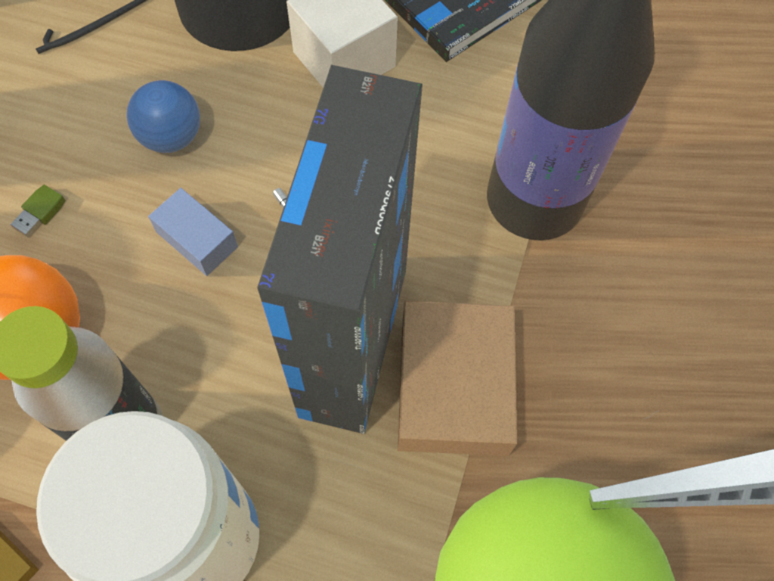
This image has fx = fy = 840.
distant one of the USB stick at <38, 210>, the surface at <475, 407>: USB stick at <38, 210>
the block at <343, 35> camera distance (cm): 49.9
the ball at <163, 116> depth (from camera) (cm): 48.5
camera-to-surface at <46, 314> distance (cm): 33.2
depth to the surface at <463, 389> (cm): 43.2
